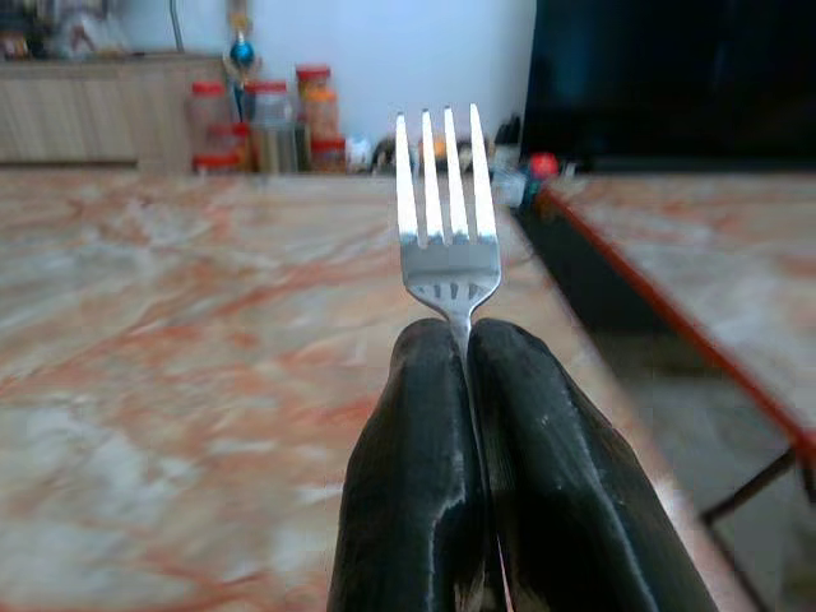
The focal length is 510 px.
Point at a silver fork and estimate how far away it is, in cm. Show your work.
Pixel: (451, 273)
Edge pixels: (400, 245), (497, 235)
Apparent size = sqrt((497 - 400)^2 + (245 - 235)^2) = 98 px
True size: about 2.3 cm
Distance = focal length * true size / apparent size = 510 * 2.3 / 98 = 12.0 cm
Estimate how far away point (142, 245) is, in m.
0.565
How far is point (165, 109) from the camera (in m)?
1.092
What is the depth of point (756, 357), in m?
0.362
